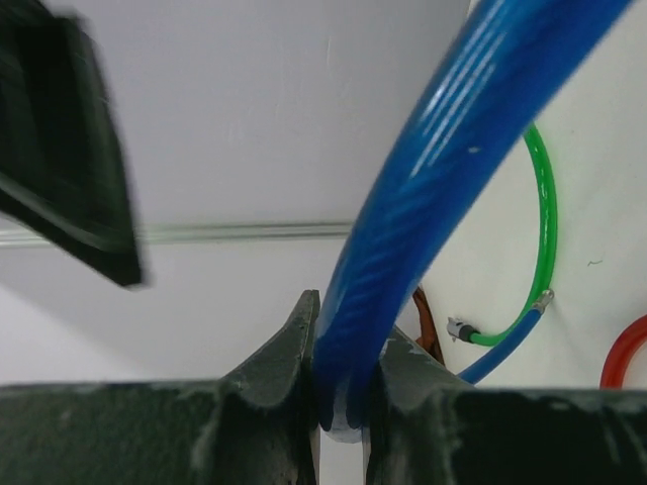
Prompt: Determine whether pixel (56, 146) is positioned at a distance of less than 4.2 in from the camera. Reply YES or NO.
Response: NO

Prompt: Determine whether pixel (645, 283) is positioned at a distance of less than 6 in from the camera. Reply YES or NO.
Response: NO

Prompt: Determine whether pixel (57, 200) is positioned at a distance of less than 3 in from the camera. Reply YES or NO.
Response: NO

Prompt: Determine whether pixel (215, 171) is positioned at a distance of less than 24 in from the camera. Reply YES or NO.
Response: NO

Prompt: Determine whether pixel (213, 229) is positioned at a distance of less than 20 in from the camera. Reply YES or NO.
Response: NO

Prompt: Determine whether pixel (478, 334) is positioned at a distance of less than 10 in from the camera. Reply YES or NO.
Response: NO

